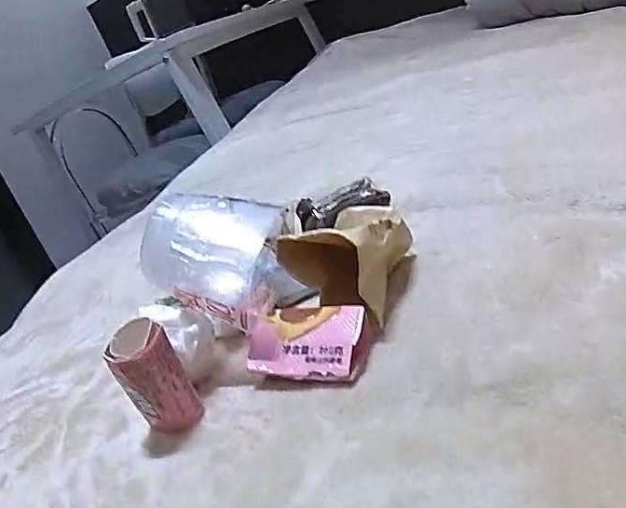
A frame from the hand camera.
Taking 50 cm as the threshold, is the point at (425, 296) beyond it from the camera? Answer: No
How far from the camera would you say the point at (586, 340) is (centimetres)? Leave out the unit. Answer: 25.2
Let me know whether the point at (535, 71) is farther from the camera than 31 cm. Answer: Yes
